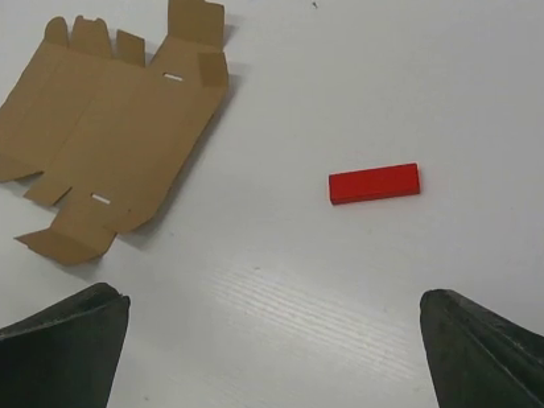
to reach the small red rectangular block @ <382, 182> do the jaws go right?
Yes.
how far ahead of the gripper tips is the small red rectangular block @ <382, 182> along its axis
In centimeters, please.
~27.6 cm.
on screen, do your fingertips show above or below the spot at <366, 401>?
Above.
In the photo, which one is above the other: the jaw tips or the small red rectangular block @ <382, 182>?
The small red rectangular block @ <382, 182>.
